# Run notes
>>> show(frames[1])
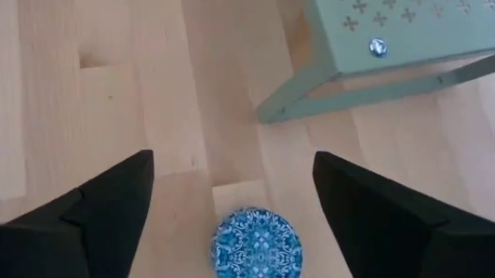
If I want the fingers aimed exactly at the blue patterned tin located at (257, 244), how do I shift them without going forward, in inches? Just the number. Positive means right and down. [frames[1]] [0.9, 3.9]
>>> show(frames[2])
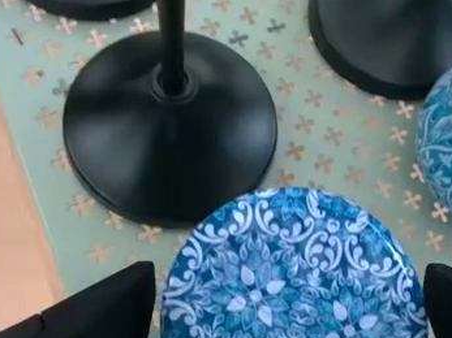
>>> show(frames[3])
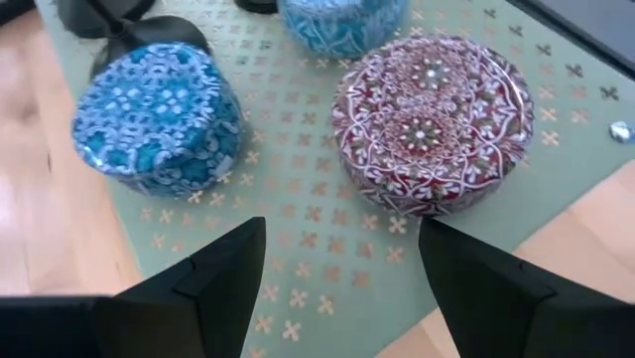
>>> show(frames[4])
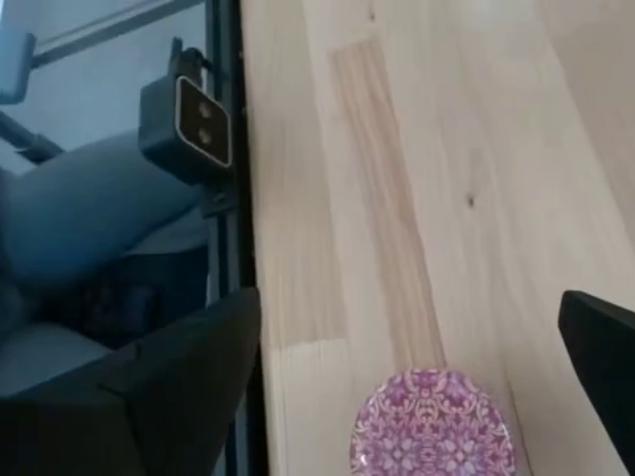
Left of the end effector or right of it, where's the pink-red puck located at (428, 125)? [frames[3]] right
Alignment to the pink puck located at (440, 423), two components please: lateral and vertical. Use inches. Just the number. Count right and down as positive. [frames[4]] [0.5, 2.4]
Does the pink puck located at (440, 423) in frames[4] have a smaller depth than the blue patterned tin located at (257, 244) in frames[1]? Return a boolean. true
